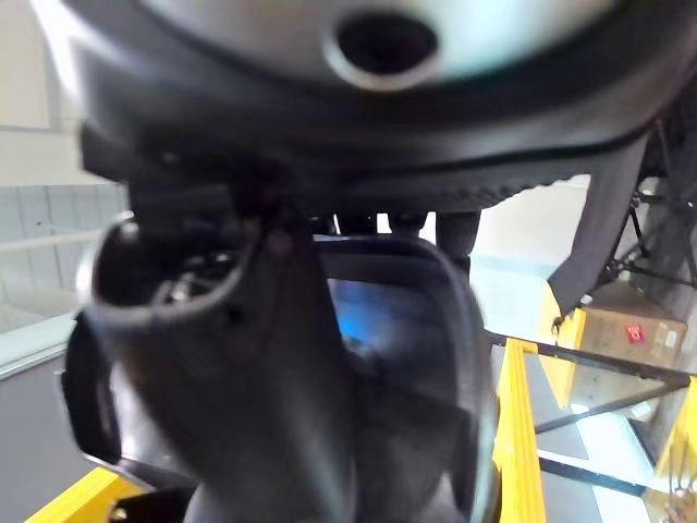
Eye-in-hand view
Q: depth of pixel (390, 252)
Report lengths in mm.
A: 97 millimetres.
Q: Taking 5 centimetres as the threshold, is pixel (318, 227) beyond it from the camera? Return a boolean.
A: True
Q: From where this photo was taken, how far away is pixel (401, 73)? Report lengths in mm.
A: 46 millimetres.
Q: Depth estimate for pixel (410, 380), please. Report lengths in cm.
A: 9.0 centimetres.
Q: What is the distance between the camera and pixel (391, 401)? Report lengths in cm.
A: 8.7 centimetres.
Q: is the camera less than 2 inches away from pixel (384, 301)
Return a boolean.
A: False
